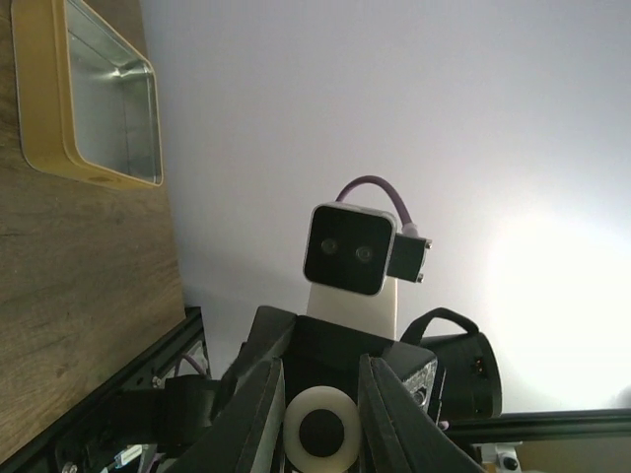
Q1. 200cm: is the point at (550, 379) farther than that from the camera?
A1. No

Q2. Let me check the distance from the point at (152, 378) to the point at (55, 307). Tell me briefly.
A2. Best guess: 20.9cm.

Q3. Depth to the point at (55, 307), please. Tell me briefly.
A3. 40.8cm.

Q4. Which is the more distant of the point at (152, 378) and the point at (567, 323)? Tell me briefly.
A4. The point at (567, 323) sits farther back.

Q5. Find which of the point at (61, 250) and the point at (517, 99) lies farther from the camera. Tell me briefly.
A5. The farther one is the point at (517, 99).

